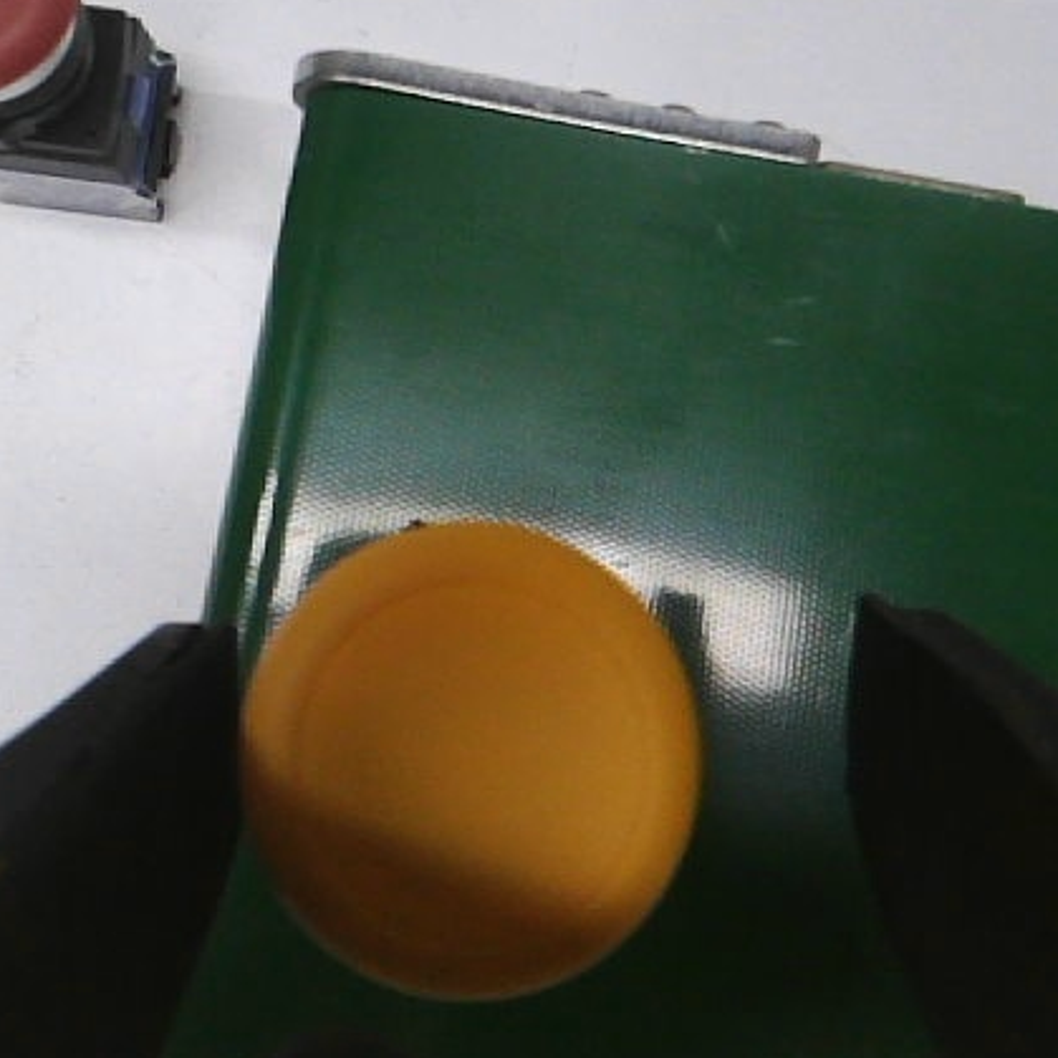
- depth of the yellow button at column 470, row 718: 4.5 inches
- width across the yellow button at column 470, row 718: 1.7 inches
